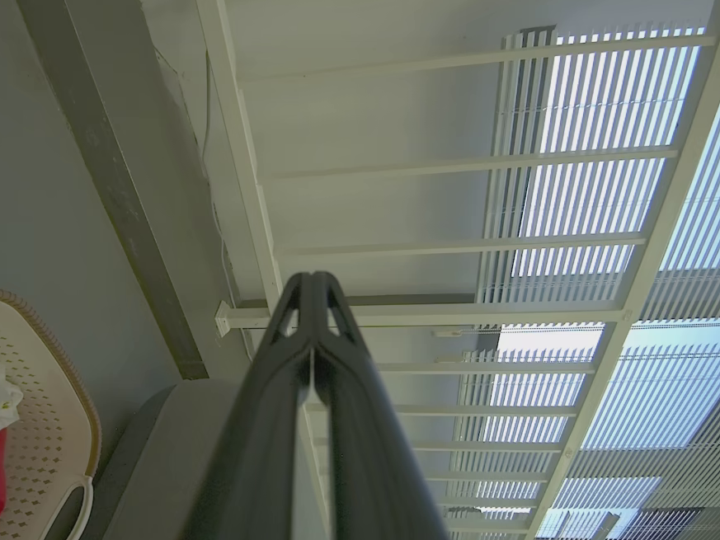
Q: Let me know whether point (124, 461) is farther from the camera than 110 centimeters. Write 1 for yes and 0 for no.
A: 0
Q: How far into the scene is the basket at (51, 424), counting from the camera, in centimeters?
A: approximately 44 centimeters
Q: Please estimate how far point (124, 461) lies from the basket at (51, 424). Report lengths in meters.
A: approximately 0.20 meters
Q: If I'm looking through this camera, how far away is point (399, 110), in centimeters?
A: approximately 94 centimeters
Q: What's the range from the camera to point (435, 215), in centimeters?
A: approximately 109 centimeters
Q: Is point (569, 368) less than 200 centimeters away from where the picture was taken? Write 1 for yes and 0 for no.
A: 1
